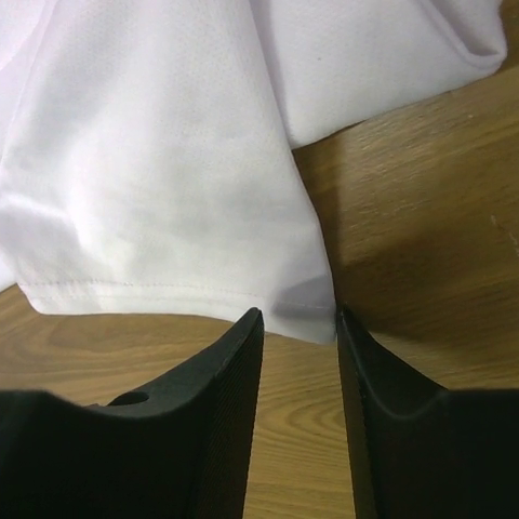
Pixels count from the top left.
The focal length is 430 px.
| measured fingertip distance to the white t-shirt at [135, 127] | 9 centimetres. |
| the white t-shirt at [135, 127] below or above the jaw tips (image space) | Above. |
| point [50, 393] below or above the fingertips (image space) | Below. |
